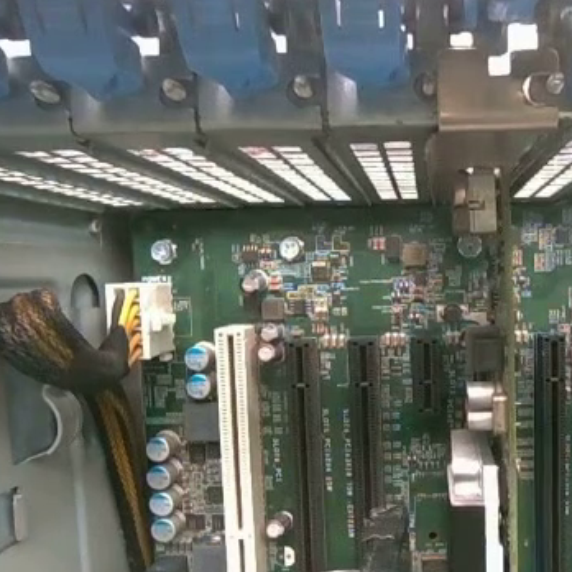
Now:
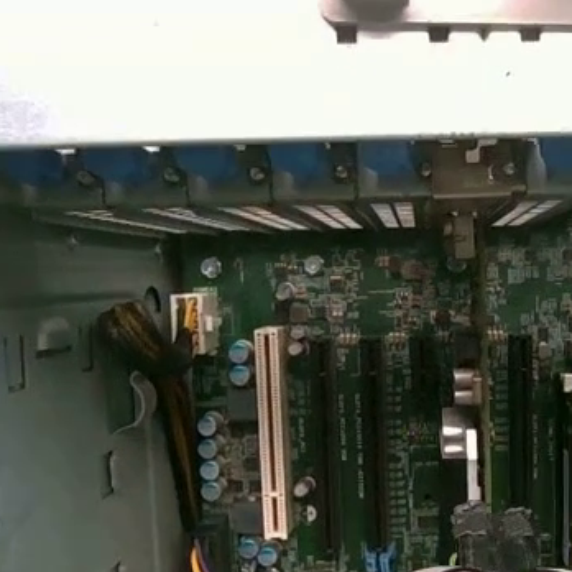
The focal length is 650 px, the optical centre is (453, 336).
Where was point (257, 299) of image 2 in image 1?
[221, 292]
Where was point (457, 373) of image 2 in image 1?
[472, 388]
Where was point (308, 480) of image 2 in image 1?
[284, 516]
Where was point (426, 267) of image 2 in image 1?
[432, 250]
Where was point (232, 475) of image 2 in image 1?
[191, 510]
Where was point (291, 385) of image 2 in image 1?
[265, 398]
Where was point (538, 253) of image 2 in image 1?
[571, 234]
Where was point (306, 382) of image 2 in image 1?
[282, 394]
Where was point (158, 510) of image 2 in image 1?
[92, 556]
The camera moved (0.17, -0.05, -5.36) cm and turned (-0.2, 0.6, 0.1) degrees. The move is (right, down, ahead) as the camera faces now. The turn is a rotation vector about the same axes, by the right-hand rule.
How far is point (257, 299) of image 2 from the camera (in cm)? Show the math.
In image 1: (221, 292)
Lens distortion: small
Without the rotation = (221, 292) rotated by (0.2, -0.6, -0.1) degrees = (213, 290)
Shift in x = 213 - 257 = -44 px
Pixels from centre = 213 - 453 = -240 px
Depth = (focal length × move right - pixels from centre × move ahead) / shift = (650 × 0.17 - (-240) × (-5.36)) / (-44) = (110.5 - 1286.4) / (-44) = -1175.9 / (-44) = 26.7 cm
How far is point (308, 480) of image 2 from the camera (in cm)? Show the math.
In image 1: (284, 516)
Lens distortion: small
Without the rotation = (284, 516) rotated by (0.2, -0.6, -0.1) degrees = (277, 514)
Shift in y = 514 - 480 = 34 px
Pixels from centre = 514 - 336 = 178 px
Depth = (focal length × move down - pixels from centre × move ahead) / shift = (650 × (-0.05) - 178 × (-5.36)) / 34 = (-32.5 - (-954.08)) / 34 = 921.58 / 34 = 27.1 cm
